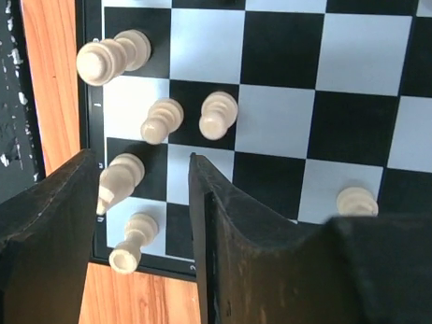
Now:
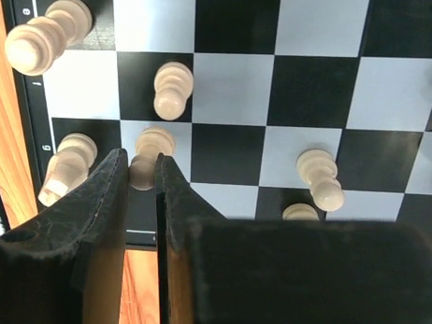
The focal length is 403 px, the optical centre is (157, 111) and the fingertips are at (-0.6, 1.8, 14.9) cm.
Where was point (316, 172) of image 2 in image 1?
[355, 207]
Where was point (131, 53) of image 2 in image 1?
[183, 82]
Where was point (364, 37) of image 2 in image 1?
[403, 77]
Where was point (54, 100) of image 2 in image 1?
[111, 121]
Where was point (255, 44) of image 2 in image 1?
[297, 79]
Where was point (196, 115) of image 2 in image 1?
[239, 143]
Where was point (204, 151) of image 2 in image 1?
[245, 180]
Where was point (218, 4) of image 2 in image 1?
[263, 41]
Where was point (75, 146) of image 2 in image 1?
[124, 163]
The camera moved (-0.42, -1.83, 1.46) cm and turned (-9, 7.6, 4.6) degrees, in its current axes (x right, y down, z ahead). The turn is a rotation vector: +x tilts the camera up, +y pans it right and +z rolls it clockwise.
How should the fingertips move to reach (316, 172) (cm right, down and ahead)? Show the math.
Same point in image 1: (355, 207)
Lens distortion: small
Corrected for the turn = (355, 207) rotated by (9, -7.6, -4.6) degrees = (293, 126)
Parallax in y = 126 - 172 = -46 px
Pixels from centre = 126 - 111 = 15 px
Depth = (focal length * move down - pixels from centre * move ahead) / parallax = (403 * (-1.83) - 15 * 1.46) / (-46) = (-737.49 - 21.9) / (-46) = -759.39 / (-46) = 16.5 cm
Right of the camera = (x - centre x) * depth / focal length = (316 - 157) * 16.5 / 403 = 6.5 cm
Down from the camera = (y - centre y) * depth / focal length = (172 - 111) * 16.5 / 403 = 2.5 cm
From the fingertips = (right, down, depth) - fingertips = (6.5, 2.5, 16.5) - (-0.6, 1.8, 14.9) = (7.1, 0.7, 1.6) cm
If I closed now, would that point be between the fingertips? no
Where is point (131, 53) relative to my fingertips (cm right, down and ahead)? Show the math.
Same point in image 1: (183, 82)
Lens distortion: small
Corrected for the turn = (183, 82) rotated by (9, -7.6, -4.6) degrees = (124, 17)
Parallax in y = 17 - 53 = -36 px
Pixels from centre = 17 - 111 = -94 px
Depth = (focal length * move down - pixels from centre * move ahead) / parallax = (403 * (-1.83) - (-94) * 1.46) / (-36) = (-737.49 - (-137.24)) / (-36) = -600.25 / (-36) = 16.7 cm
Right of the camera = (x - centre x) * depth / focal length = (131 - 157) * 16.7 / 403 = -1.1 cm
Down from the camera = (y - centre y) * depth / focal length = (53 - 111) * 16.7 / 403 = -2.4 cm
From the fingertips = (right, down, depth) - fingertips = (-1.1, -2.4, 16.7) - (-0.6, 1.8, 14.9) = (-0.5, -4.2, 1.8) cm
If I closed now, would that point be between the fingertips? no
